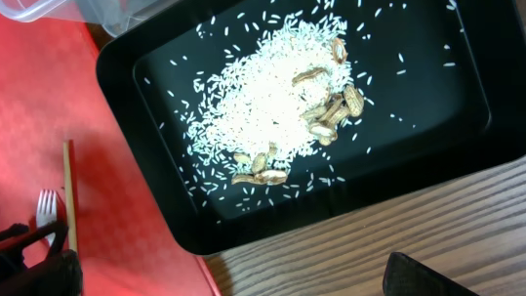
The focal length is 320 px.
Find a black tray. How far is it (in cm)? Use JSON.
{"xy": [467, 105], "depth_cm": 23.2}
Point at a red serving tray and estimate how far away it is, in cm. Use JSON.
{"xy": [13, 97], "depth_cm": 31.4}
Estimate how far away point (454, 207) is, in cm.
25.1
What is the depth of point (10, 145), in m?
0.33
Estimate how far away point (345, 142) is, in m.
0.26
